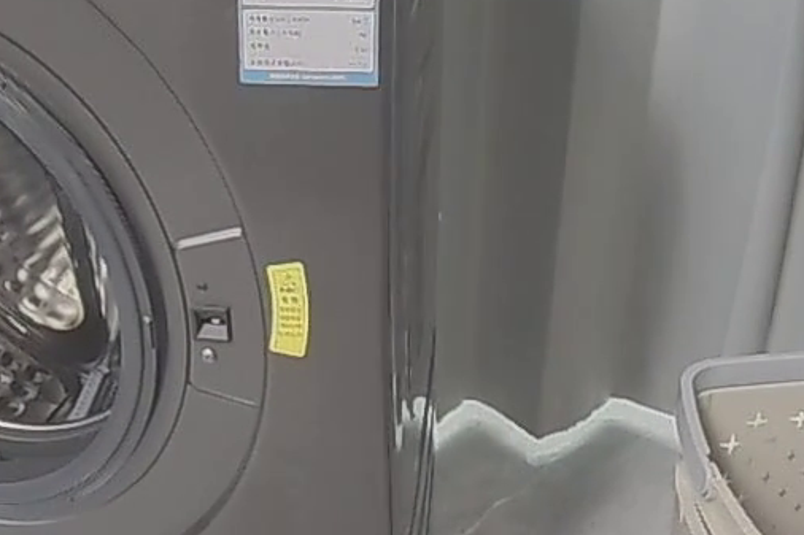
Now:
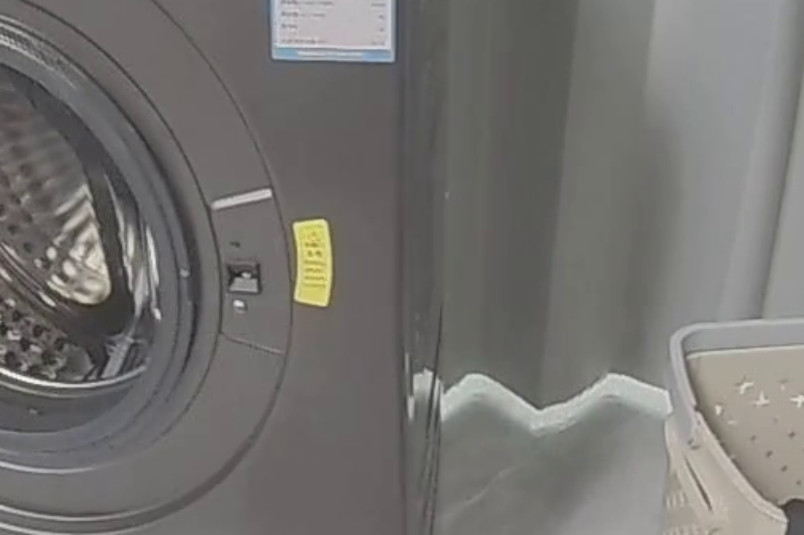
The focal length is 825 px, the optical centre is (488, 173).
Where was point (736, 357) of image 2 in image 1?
[750, 394]
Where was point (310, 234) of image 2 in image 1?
[284, 278]
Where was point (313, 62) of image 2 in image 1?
[285, 85]
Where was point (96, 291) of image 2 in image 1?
[69, 315]
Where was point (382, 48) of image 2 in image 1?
[362, 69]
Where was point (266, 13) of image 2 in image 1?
[233, 30]
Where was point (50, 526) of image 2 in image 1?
out of view
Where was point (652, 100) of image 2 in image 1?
[655, 113]
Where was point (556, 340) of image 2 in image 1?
[556, 365]
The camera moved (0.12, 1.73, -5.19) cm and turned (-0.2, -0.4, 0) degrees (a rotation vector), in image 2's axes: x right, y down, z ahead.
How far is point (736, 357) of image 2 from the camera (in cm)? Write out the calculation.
Same point in image 1: (750, 394)
Lens distortion: too large to triangulate
Estimated depth ≈ 69.7 cm
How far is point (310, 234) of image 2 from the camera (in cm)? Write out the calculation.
Same point in image 1: (284, 278)
Lens distortion: small
Without the rotation = (284, 278) rotated by (0.2, 0.4, 0) degrees = (290, 275)
Parallax in y = 275 - 234 = 41 px
Pixels from centre = 275 - 173 = 102 px
Depth = (focal length · move down - pixels from centre · move ahead) / parallax = (825 · 1.73 - 102 · (-5.19)) / 41 = (1427.25 - (-529.38)) / 41 = 1956.63 / 41 = 47.7 cm
